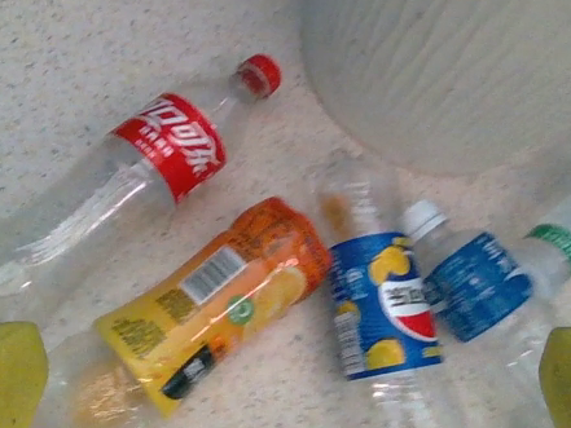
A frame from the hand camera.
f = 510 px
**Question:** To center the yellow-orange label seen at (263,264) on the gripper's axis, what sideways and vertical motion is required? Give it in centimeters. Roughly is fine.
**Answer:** left: 2 and down: 10

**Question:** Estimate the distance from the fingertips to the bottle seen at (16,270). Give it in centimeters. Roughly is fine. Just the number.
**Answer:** 22

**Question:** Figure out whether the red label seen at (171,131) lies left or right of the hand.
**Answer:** left

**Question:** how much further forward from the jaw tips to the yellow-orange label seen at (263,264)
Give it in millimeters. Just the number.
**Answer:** 150

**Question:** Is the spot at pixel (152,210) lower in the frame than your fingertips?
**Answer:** No.

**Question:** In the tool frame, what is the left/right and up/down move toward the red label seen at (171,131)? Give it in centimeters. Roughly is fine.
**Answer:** left: 7 and down: 4

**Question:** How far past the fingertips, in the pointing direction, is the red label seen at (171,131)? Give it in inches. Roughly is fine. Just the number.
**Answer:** 8

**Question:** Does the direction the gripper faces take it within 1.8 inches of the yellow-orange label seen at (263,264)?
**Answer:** No.

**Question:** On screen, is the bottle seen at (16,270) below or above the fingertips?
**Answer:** Above.

